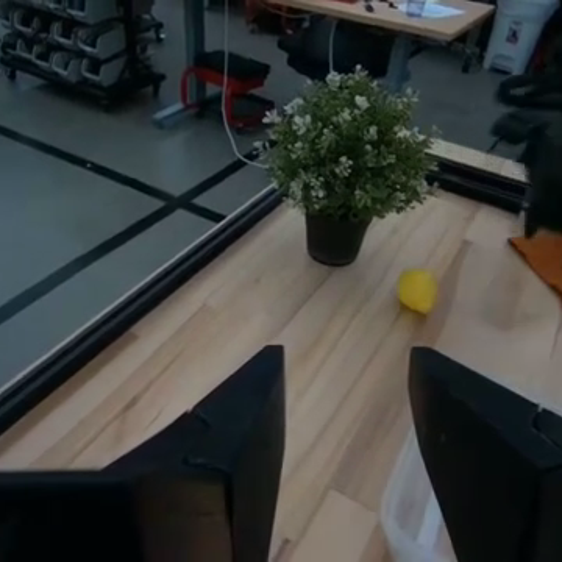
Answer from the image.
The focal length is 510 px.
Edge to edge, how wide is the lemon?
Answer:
The lemon is approximately 43 mm in width.
